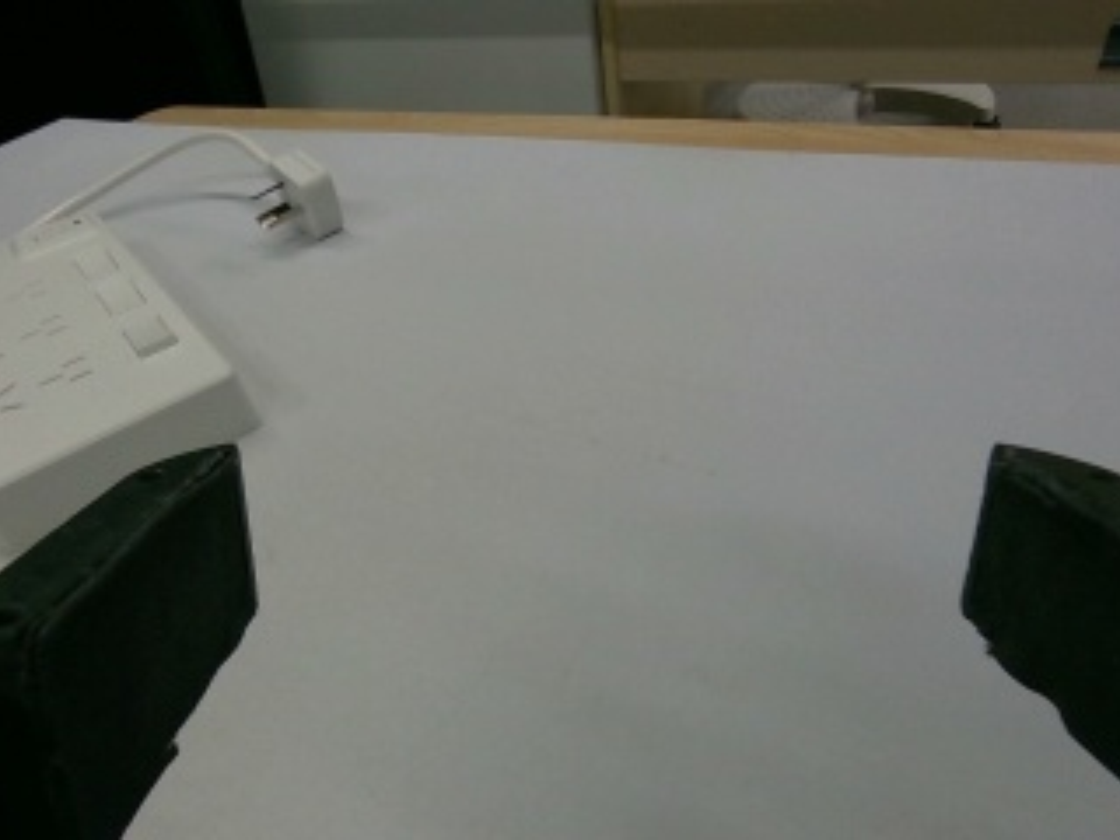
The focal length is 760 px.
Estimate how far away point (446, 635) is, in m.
0.189
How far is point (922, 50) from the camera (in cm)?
125.0
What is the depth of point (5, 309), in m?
0.314
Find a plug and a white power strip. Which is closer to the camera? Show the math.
Plug: pixel (309, 204), depth ≈ 36.4 cm
White power strip: pixel (92, 390), depth ≈ 25.4 cm
Compare the depths: 25.4 < 36.4
Closer to the camera: white power strip
